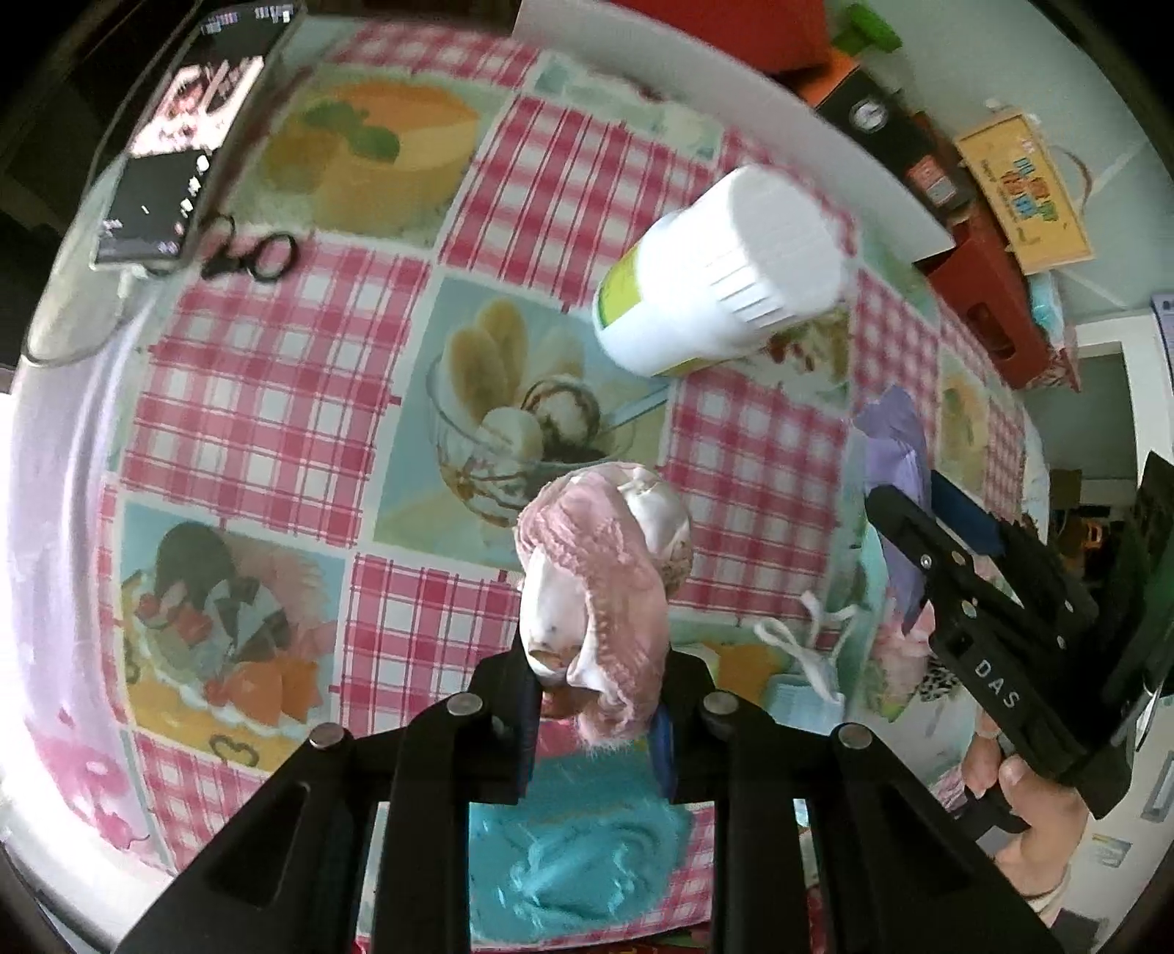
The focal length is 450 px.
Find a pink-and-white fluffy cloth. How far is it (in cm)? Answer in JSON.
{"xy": [605, 548], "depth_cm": 9.2}
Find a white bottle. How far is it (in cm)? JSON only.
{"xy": [748, 263], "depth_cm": 9.8}
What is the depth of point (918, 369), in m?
0.27
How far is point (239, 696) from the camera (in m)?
0.14
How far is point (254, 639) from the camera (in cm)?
14.4
